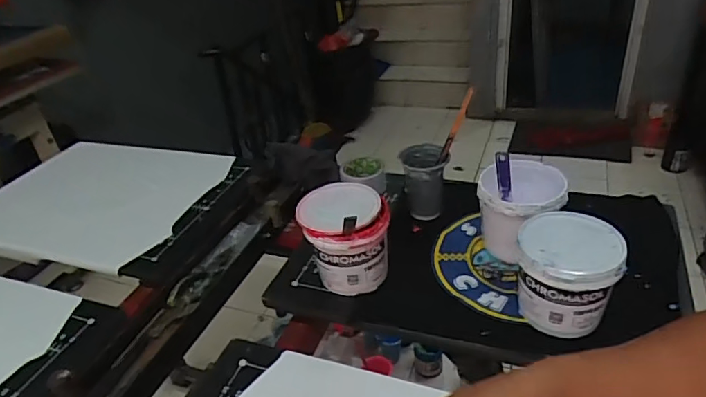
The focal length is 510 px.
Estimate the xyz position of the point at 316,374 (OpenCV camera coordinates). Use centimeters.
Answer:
(-4.8, 23.2, 66.7)

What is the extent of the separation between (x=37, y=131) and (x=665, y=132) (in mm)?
2822

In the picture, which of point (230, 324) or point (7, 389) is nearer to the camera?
point (7, 389)

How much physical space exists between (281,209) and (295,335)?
23.1 centimetres

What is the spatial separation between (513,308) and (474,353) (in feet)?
0.300

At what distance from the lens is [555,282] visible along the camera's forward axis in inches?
24.52

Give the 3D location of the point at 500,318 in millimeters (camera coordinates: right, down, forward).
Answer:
(209, 170, 716)

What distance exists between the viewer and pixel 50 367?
0.728 m

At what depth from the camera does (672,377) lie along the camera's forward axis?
1.136ft

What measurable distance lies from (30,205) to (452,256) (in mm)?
974

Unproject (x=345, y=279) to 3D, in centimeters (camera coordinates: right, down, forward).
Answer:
(-1.1, 12.3, 76.9)

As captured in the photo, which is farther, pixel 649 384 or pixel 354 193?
pixel 354 193

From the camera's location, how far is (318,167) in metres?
1.079

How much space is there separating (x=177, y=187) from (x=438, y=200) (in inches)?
25.48

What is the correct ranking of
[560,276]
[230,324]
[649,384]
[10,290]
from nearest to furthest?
[649,384] → [560,276] → [10,290] → [230,324]

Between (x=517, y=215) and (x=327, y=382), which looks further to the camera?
(x=517, y=215)

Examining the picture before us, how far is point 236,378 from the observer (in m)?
0.675

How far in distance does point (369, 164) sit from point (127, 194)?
0.609 meters

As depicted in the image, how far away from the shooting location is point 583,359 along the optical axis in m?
0.350

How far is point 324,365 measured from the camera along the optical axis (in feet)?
2.223

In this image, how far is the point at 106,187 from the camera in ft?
4.049

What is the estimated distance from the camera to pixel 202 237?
98.8 centimetres

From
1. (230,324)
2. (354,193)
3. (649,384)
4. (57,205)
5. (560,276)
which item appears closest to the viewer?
(649,384)
